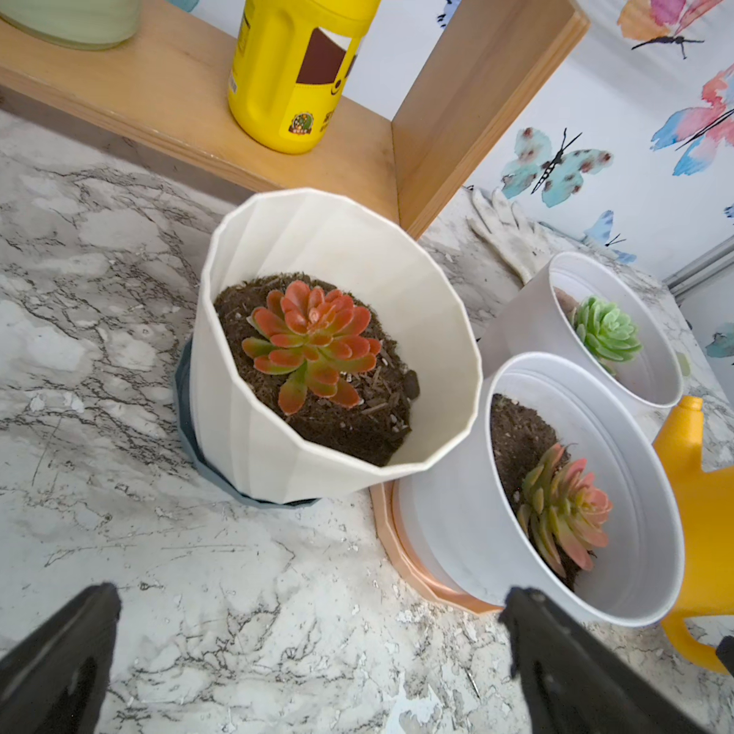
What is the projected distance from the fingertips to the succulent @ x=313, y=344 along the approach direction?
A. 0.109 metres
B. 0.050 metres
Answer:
A.
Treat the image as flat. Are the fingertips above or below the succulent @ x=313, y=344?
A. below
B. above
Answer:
A.
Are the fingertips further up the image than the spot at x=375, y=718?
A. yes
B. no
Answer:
A.
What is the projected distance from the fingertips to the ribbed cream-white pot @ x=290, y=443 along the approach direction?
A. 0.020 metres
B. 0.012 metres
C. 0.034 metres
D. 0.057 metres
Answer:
D.
